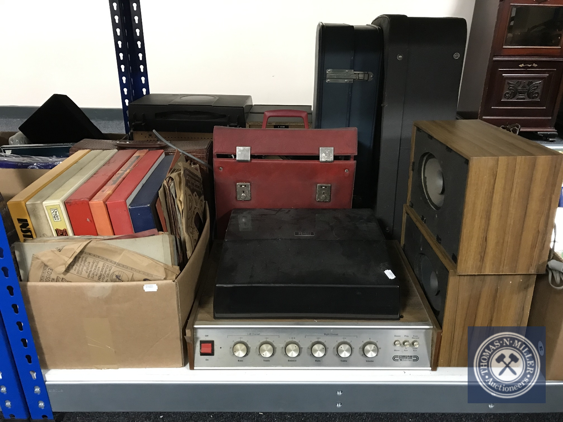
How far do you reckon pixel <337, 337> is from the speaker driver cone at <430, 283>, in cm?
Answer: Roughly 23.5 cm
Camera-to-red record box at <282, 176> range, in cm?
Answer: Roughly 133.7 cm
Which one is closer to the lens, the metal case latch at <346, 75> or the speaker driver cone at <430, 283>, in this image?
Answer: The speaker driver cone
What's the depth to the cardboard box at <113, 319>, in cm?
Answer: Roughly 106.0 cm
